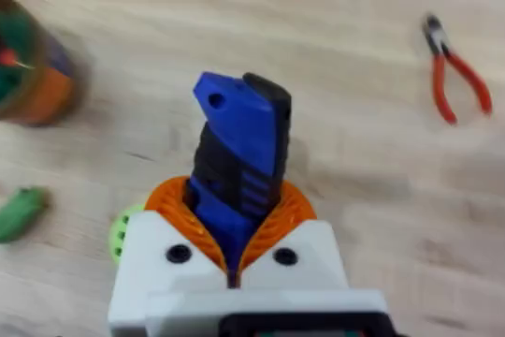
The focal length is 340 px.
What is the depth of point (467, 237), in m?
0.404
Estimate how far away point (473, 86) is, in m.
0.419
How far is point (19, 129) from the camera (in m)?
0.460
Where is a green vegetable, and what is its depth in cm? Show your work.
Position in the image: (15, 216)
Edges: (3, 206), (26, 228)
Apparent span = √((26 − 3)² + (228 − 206)²) = 32 px
True span ≈ 3.9 cm
Distance = focal length × true span ÷ apparent span = 340 × 3.9 ÷ 32 = 41.4 cm
